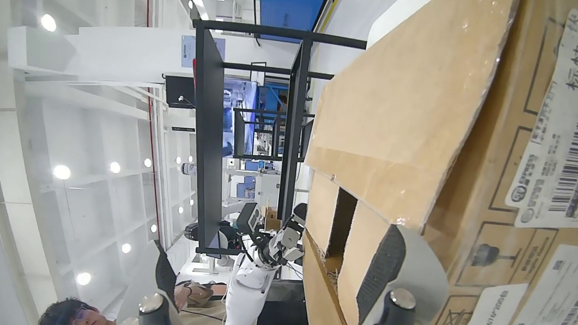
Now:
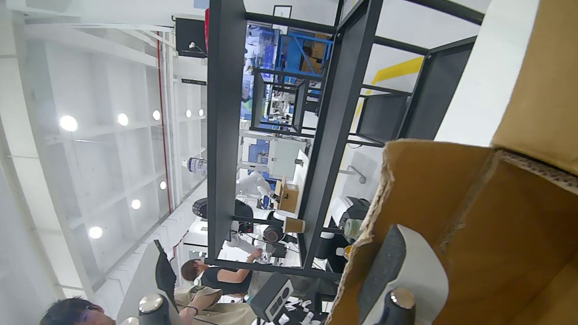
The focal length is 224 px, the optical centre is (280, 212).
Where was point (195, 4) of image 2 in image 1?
[182, 63]
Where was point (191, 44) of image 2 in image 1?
[180, 97]
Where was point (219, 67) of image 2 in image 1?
[204, 96]
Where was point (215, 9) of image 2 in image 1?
[200, 59]
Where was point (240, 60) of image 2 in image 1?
[220, 95]
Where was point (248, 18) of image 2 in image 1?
[225, 66]
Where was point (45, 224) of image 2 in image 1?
[33, 271]
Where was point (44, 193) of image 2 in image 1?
[34, 240]
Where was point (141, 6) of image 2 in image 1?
[135, 67]
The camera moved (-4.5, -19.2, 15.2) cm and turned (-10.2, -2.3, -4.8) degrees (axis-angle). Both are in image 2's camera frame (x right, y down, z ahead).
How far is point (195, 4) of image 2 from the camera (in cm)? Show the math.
Match in image 1: (182, 63)
Lens distortion: too large to triangulate
Depth ≈ 249.9 cm
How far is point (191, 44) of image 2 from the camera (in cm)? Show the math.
Match in image 1: (180, 97)
Lens distortion: too large to triangulate
Depth ≈ 287.6 cm
